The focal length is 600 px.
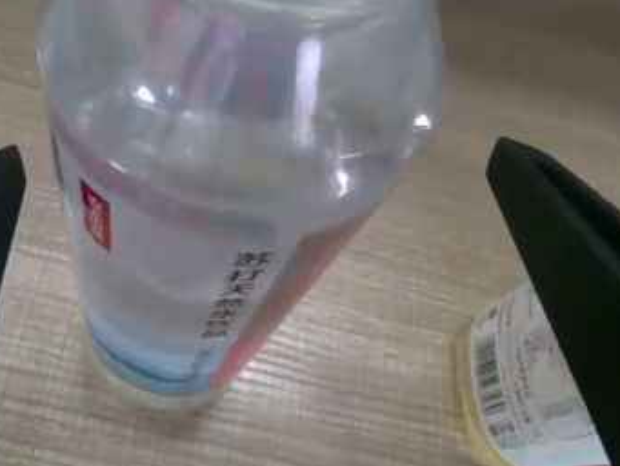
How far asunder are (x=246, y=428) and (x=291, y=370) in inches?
0.99

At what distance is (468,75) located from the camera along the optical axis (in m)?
0.296

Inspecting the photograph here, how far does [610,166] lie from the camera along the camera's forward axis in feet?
0.969

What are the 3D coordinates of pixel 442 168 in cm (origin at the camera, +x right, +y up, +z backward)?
(5.5, 2.8, -26.6)

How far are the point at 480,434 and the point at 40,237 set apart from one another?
165mm

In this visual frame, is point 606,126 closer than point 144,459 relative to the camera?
No

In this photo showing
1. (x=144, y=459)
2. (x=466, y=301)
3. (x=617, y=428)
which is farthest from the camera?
(x=466, y=301)

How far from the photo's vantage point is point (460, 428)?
0.714 feet

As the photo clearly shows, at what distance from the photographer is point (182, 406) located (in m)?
0.188

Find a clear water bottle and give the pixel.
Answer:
(237, 141)

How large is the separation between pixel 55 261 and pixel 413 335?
13.2cm

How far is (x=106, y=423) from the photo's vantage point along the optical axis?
181 mm

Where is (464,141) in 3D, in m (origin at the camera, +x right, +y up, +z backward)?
(0.067, 0.042, -0.277)

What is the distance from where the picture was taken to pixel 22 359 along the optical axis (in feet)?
0.593

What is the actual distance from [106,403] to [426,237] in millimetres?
138

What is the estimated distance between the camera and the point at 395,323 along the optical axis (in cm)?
22.7

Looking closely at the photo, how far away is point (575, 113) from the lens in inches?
12.01

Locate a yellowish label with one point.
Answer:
(520, 375)
